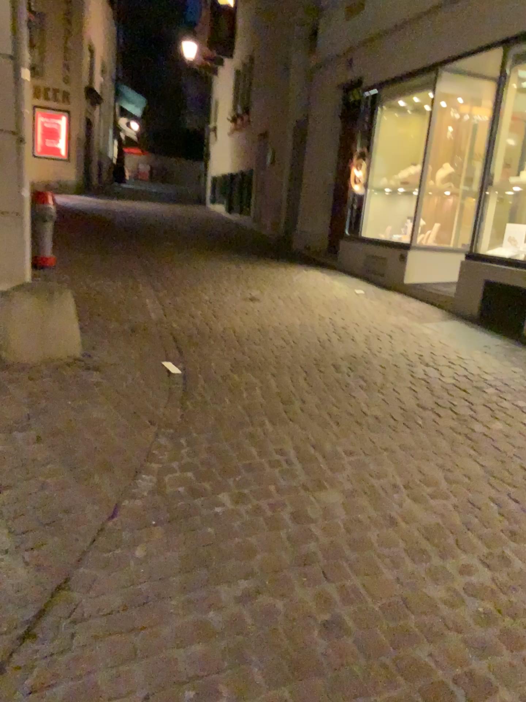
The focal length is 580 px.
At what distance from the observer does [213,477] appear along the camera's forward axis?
254 centimetres

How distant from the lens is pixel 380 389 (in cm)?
352

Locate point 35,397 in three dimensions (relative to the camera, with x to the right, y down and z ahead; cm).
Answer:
(-121, 29, 311)

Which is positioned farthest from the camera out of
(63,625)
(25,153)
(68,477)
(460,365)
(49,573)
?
(460,365)

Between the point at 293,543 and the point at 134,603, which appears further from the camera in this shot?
the point at 293,543

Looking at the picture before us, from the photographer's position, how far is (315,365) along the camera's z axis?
3910 millimetres

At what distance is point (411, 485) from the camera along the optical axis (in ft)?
8.09

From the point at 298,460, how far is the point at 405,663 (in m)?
1.17

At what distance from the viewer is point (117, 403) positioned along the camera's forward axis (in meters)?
3.16

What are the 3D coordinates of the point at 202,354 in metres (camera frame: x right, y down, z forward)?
(-0.41, 0.07, 4.02)

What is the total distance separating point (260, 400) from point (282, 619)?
165 cm

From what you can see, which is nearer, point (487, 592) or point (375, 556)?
point (487, 592)

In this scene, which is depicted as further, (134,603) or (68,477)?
(68,477)

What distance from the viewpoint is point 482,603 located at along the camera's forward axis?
181cm

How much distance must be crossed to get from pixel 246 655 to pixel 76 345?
249cm

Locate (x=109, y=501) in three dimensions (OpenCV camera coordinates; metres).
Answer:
(-0.61, 0.64, 2.34)

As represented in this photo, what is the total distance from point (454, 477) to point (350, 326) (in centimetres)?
246

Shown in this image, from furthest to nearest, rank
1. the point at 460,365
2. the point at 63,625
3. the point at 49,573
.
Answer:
the point at 460,365 → the point at 49,573 → the point at 63,625

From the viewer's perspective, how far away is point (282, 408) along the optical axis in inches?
127

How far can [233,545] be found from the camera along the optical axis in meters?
2.08

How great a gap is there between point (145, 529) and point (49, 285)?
2100 millimetres

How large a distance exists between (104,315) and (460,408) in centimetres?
279

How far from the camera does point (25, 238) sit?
3.65m
